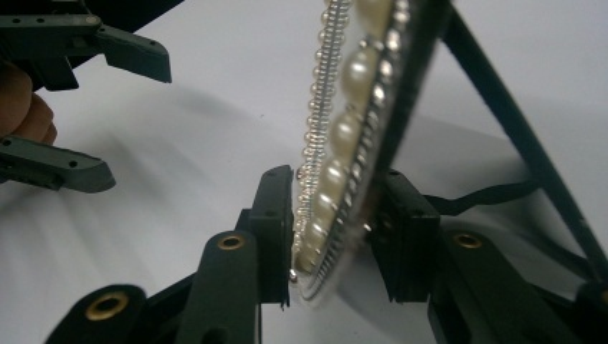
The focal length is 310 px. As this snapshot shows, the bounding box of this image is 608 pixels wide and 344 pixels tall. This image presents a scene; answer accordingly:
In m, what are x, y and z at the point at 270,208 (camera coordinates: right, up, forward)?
(-0.008, -0.009, 0.080)

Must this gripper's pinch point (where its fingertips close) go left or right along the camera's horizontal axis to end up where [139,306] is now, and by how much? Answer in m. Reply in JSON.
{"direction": "left", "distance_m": 0.038}

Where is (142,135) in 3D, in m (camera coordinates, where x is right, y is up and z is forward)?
(-0.133, 0.030, 0.256)

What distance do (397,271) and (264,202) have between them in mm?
38

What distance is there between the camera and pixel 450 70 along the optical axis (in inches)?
8.08

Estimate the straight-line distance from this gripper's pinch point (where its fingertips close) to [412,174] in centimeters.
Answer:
7.1

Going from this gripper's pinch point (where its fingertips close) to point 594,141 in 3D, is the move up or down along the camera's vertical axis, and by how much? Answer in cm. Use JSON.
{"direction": "up", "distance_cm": 2.1}

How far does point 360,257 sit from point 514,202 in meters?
0.074

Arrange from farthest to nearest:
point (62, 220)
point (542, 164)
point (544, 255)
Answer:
1. point (62, 220)
2. point (542, 164)
3. point (544, 255)

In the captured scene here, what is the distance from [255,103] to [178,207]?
98 mm

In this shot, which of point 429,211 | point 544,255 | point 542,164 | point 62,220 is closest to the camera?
point 429,211

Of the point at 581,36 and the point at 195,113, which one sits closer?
the point at 581,36

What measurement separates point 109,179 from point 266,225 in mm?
104

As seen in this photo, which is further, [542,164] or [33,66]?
[33,66]

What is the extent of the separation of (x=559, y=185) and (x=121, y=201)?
250mm

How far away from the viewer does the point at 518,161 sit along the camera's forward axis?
152 millimetres

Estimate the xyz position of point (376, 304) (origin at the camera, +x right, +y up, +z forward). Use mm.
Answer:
(30, -55, 129)

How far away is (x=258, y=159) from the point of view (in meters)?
0.201

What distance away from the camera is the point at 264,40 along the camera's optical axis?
305 mm

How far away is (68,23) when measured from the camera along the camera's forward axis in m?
0.175

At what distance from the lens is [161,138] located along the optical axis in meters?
0.246

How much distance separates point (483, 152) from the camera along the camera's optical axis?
0.525 ft

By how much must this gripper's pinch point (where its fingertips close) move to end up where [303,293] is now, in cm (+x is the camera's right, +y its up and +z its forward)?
(-0.9, -4.6, 2.1)

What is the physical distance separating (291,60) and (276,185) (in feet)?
0.659

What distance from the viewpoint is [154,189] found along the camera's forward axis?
0.211 metres

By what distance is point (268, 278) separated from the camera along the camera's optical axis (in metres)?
0.078

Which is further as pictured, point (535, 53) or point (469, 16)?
point (469, 16)
